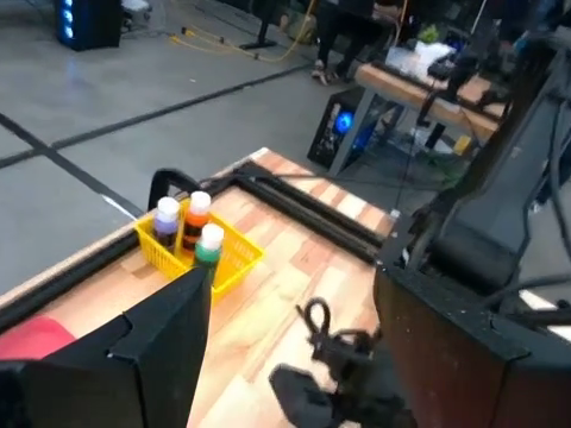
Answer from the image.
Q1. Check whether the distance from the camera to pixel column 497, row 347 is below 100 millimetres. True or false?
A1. True

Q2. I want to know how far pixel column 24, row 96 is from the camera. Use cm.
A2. About 237.5 centimetres from the camera.

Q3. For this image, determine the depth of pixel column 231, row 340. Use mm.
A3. Around 484 millimetres.

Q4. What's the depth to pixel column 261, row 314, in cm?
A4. I'd estimate 53.3 centimetres.

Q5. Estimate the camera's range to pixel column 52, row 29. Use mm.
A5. It's roughly 3359 millimetres from the lens.

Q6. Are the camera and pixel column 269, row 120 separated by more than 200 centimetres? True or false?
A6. True

